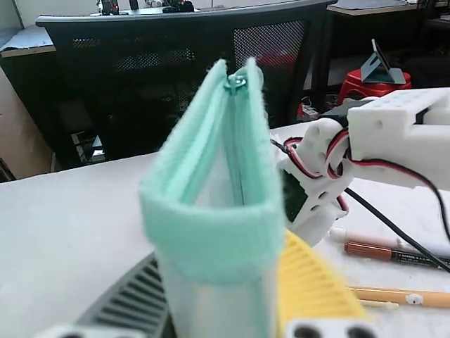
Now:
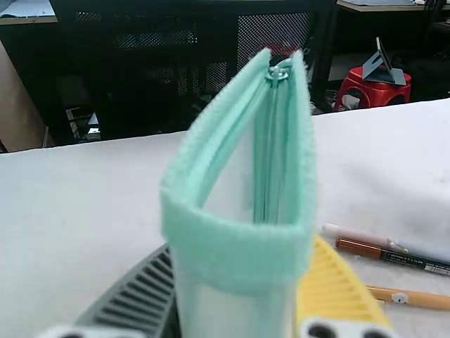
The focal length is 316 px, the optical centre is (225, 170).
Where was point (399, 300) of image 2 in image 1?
[413, 301]
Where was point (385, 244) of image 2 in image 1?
[395, 245]
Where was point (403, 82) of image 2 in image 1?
[403, 81]
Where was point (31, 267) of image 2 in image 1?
[41, 292]
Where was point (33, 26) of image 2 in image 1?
[35, 56]
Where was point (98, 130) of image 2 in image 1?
[102, 152]
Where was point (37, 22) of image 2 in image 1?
[38, 52]
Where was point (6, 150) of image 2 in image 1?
[15, 177]
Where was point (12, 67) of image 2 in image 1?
[16, 97]
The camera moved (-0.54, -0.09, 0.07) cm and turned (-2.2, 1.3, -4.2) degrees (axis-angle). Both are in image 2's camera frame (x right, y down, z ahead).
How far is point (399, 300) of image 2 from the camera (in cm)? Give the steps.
Same point in image 1: (413, 301)
Lens distortion: small
With the camera's turn undone = (413, 301) rotated by (2.2, -1.3, 4.2) degrees = (391, 298)
Shift in x = 391 - 399 = -8 px, too small to triangulate
Depth ≈ 26.4 cm
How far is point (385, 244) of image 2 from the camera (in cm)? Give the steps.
Same point in image 1: (395, 245)
Lens distortion: small
With the camera's turn undone = (395, 245) rotated by (2.2, -1.3, 4.2) degrees = (379, 243)
Shift in x = 379 - 385 = -6 px, too small to triangulate
Depth ≈ 30.9 cm
